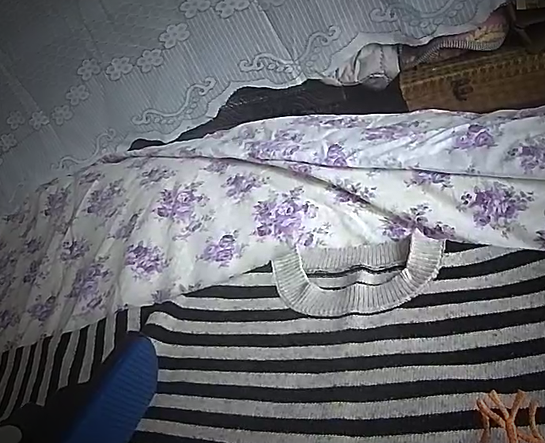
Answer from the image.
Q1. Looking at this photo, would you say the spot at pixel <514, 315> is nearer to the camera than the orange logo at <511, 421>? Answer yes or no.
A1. no

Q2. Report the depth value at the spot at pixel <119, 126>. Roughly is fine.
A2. around 839mm

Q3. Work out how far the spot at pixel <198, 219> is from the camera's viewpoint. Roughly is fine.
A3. around 592mm

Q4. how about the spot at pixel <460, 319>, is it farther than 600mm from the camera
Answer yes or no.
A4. no

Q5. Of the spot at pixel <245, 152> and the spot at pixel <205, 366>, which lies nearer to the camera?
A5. the spot at pixel <205, 366>

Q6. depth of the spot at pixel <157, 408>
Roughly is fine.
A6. around 381mm

